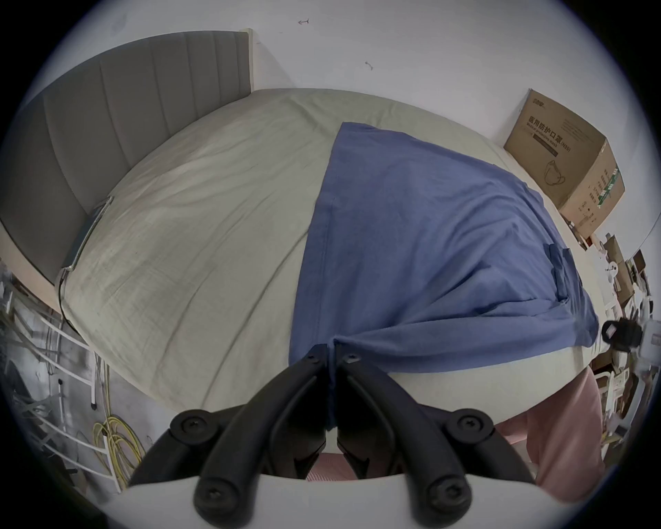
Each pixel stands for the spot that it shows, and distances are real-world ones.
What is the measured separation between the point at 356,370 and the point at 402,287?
0.103 m

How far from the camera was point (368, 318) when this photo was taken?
144 mm

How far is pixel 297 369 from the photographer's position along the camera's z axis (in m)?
0.080

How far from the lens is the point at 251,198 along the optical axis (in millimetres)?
209

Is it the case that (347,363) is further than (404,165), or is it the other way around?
(404,165)

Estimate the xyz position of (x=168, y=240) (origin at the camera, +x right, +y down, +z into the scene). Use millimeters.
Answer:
(-178, -27, 166)

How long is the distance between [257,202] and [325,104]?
0.524m

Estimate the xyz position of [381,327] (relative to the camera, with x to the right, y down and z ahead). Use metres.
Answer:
(0.038, 0.047, 0.141)

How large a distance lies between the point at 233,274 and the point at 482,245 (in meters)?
0.276

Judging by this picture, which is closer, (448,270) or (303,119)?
(448,270)

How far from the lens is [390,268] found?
17.1 centimetres

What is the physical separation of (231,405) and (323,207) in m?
0.201

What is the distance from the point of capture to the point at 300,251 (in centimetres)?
17.5

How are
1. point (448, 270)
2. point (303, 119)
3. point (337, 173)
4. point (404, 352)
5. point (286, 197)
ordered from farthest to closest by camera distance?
point (303, 119) → point (337, 173) → point (286, 197) → point (448, 270) → point (404, 352)

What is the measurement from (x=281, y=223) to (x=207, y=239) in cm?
7.8

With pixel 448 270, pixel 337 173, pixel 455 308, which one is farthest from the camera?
pixel 337 173

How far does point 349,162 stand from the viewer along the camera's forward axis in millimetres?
268

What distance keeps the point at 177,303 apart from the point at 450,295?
242mm

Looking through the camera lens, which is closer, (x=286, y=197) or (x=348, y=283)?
(x=348, y=283)

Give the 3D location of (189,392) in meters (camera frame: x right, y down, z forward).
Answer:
(-0.101, 0.090, 0.096)

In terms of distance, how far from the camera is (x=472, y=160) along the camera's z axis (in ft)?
1.110

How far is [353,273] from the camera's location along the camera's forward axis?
0.165 metres

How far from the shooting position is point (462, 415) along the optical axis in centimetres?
4.6
